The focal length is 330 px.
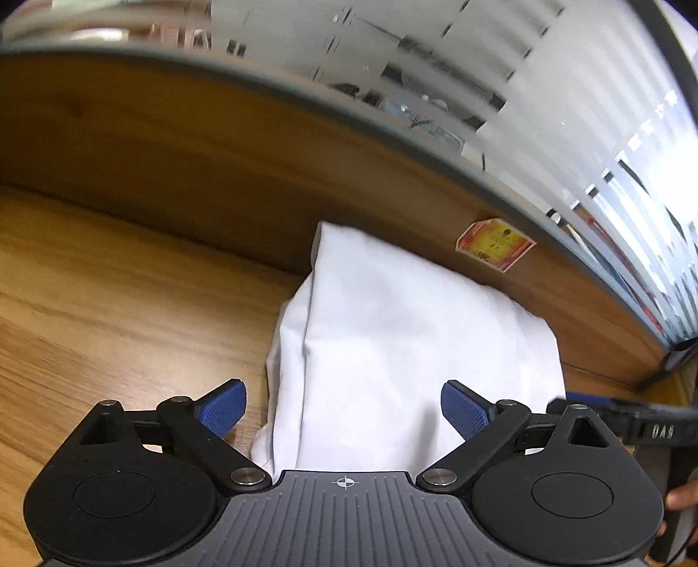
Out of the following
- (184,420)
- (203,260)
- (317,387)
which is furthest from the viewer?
(203,260)

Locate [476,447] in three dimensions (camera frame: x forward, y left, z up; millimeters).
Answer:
(71, -32, -37)

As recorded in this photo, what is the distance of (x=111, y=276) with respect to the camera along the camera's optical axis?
15.7 centimetres

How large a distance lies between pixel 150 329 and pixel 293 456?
0.104 m

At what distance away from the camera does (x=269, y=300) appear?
20.5 centimetres

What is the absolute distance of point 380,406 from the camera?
14.5 centimetres

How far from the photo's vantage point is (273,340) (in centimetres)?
17.9

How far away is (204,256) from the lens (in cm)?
19.8

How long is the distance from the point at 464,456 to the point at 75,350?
18.0 cm

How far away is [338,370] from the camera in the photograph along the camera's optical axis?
0.144 meters

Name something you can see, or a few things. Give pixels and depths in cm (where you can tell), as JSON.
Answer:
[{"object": "white garment", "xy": [393, 349], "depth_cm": 16.0}, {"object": "wooden partition", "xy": [218, 153]}, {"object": "wooden table", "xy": [109, 305], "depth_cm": 14.8}]

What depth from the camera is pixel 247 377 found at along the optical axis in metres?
0.169

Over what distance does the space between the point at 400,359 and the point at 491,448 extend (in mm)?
90

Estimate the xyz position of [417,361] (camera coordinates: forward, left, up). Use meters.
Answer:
(0.163, -0.035, -0.033)

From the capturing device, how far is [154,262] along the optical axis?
0.177 meters

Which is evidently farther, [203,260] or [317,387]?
[203,260]

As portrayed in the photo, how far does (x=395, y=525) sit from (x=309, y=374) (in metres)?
0.095

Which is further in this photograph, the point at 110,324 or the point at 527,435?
the point at 110,324
